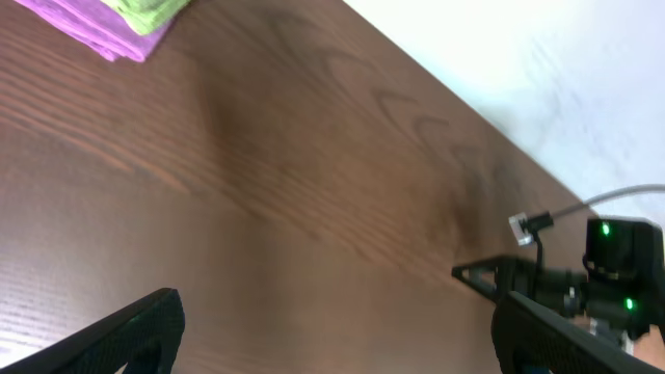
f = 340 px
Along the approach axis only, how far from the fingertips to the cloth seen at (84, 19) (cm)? Close to 27.8 cm.
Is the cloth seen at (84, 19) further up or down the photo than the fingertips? The cloth seen at (84, 19) is further up in the photo.
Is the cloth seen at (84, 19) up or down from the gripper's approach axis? Move the gripper up.
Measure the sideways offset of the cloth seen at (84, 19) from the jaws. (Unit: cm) 23.4 cm left.
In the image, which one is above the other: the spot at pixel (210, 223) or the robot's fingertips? The spot at pixel (210, 223) appears above the robot's fingertips in the image.
